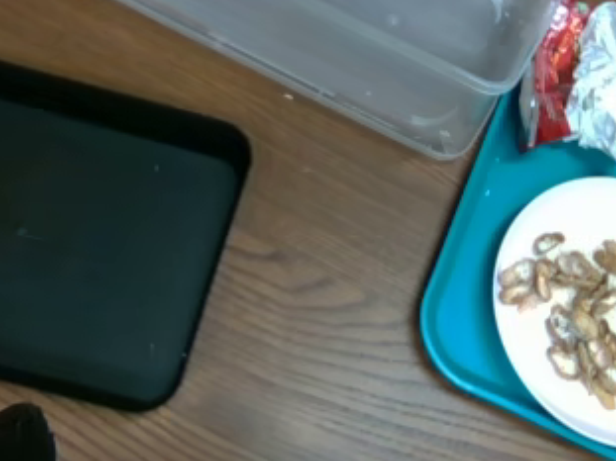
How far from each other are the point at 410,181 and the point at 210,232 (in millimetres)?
145

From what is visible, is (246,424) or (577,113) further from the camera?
(577,113)

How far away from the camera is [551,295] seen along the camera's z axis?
1.409 feet

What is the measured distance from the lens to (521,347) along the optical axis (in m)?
0.420

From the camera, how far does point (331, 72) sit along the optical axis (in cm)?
44.1

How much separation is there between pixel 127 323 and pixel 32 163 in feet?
0.417

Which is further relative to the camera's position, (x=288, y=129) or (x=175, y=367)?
(x=288, y=129)

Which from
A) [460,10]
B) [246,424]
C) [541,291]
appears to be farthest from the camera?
[460,10]

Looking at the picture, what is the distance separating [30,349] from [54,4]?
0.248 m

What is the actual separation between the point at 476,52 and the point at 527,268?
0.583ft

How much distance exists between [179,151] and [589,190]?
0.956 feet

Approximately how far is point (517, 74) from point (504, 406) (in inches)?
8.24

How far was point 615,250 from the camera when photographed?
1.446 feet

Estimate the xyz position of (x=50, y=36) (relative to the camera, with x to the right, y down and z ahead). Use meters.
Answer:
(-0.182, -0.139, 0.470)

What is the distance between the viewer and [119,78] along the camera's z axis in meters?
0.465

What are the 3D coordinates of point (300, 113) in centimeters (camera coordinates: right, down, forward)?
(-0.5, -8.5, 46.9)

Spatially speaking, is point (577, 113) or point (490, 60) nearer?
point (577, 113)

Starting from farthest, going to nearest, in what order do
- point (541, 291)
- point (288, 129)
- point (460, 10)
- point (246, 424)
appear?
point (460, 10) → point (288, 129) → point (541, 291) → point (246, 424)

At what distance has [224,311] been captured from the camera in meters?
0.420

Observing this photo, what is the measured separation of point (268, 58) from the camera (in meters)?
0.463

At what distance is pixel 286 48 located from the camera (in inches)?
17.56

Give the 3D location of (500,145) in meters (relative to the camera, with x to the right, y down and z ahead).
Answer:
(0.144, -0.064, 0.471)

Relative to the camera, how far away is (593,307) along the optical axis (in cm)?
42.3
